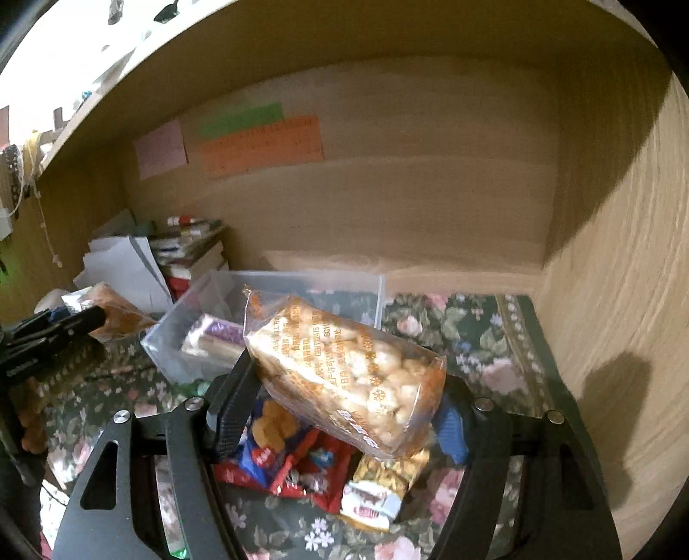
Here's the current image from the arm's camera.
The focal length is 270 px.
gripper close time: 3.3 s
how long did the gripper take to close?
3.3 s
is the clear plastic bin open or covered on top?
It's open on top, with no lid on.
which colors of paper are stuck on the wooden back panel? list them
pink, green, orange
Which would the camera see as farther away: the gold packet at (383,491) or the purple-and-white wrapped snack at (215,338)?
the purple-and-white wrapped snack
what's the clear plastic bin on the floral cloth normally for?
storing or sorting items
